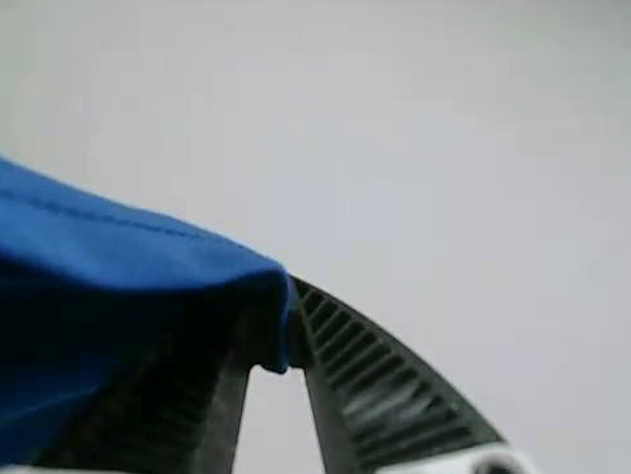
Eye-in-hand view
Prompt: depth of the spot at pixel x=150, y=171 relative to the spot at pixel x=137, y=391, how much more
[A] 84.0 cm
[B] 29.5 cm
[C] 49.8 cm
Response: [C] 49.8 cm

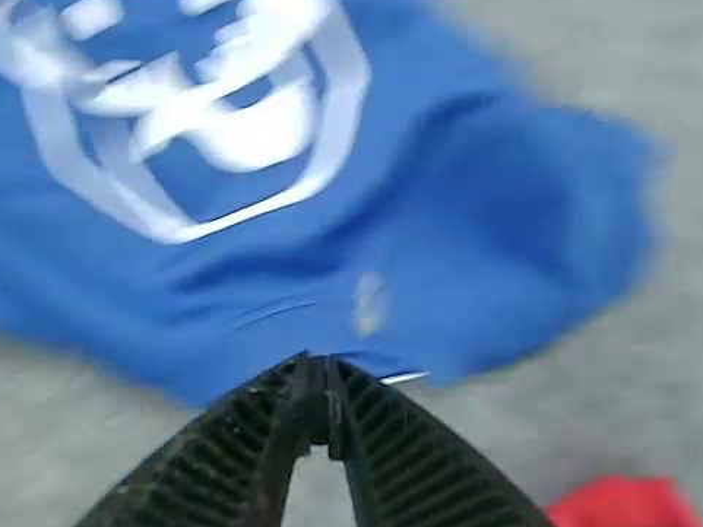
Prompt: depth of the spot at pixel x=503, y=418 relative to the spot at pixel x=59, y=403, how much more
[A] 1.5 cm
[B] 3.1 cm
[C] 2.1 cm
[D] 4.5 cm
Response: [D] 4.5 cm

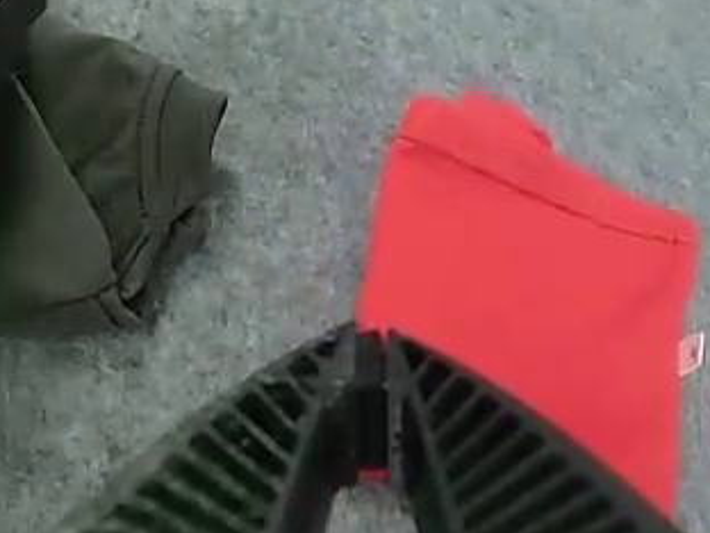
Prompt: depth of the spot at pixel x=513, y=215 relative to the spot at pixel x=199, y=301, how much more
[A] 26.0 cm
[B] 5.8 cm
[C] 12.2 cm
Response: [B] 5.8 cm

